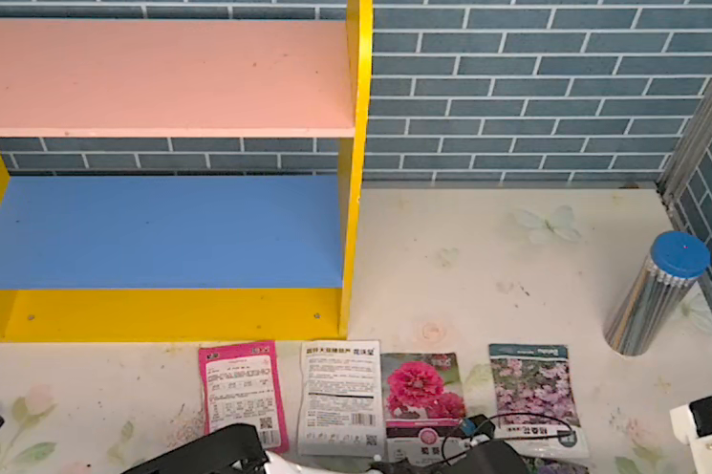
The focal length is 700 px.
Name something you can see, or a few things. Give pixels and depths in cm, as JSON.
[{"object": "steel bottle blue cap", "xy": [660, 283], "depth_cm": 90.1}]
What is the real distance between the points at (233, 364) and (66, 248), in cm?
27.9
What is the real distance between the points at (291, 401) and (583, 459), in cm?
39.3
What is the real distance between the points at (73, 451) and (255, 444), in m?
0.499
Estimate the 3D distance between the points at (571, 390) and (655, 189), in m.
0.490
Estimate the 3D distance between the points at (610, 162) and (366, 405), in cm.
65.2
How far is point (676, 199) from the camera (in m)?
1.277
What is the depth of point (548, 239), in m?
1.176
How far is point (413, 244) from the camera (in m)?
1.164
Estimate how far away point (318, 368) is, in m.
0.994
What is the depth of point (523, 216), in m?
1.204
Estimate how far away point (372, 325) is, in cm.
105.6
